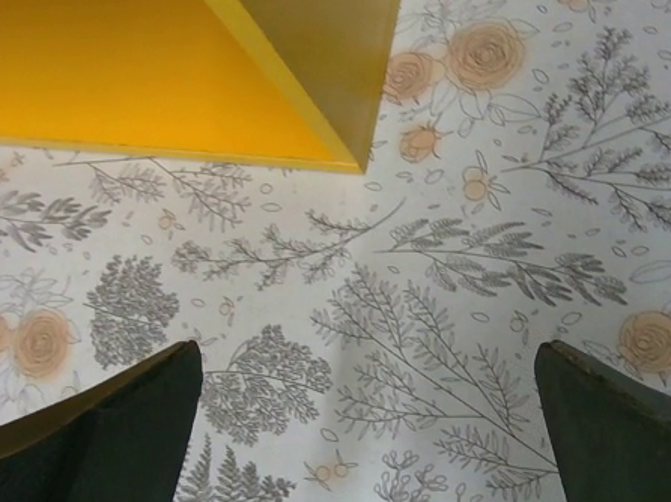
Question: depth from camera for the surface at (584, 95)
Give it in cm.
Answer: 27.5

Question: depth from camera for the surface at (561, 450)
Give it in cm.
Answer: 12.6

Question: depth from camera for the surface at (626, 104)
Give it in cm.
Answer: 26.7

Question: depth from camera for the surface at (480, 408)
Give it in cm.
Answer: 25.4

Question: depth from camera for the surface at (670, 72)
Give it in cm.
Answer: 26.5

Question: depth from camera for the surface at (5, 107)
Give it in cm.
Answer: 38.0

